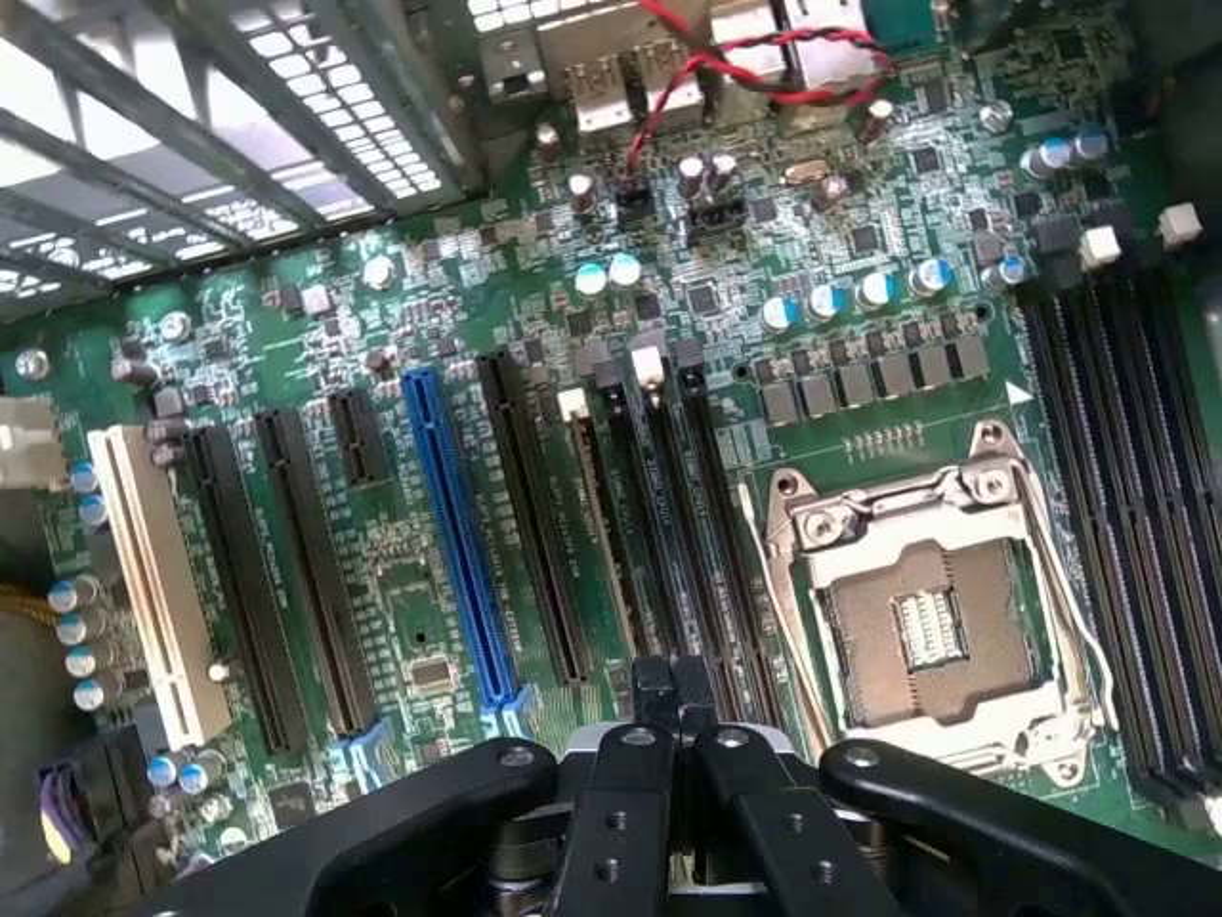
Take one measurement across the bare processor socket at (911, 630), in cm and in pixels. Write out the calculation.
Real size ≈ 7.7 cm
Endpoints: (792, 660), (1072, 592)
Apparent size = √((1072 − 792)² + (660 − 592)²) = 288 px
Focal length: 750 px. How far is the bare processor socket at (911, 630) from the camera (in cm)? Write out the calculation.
Distance from the camera = focal length × real size / apparent size = 750 × 7.7 / 288 = 20.1 cm
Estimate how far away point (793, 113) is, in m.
0.19
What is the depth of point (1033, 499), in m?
0.20
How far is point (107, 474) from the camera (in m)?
0.19
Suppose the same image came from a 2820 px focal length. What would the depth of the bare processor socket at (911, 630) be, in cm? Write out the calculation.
Distance from the camera = focal length × real size / apparent size = 2820 × 7.7 / 288 = 75.4 cm
